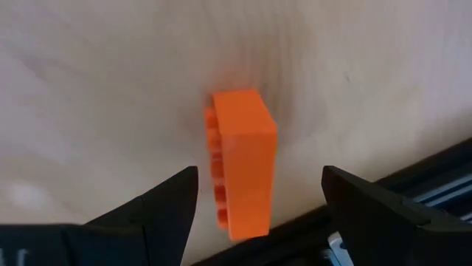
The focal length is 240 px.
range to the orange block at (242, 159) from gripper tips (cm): 2.8
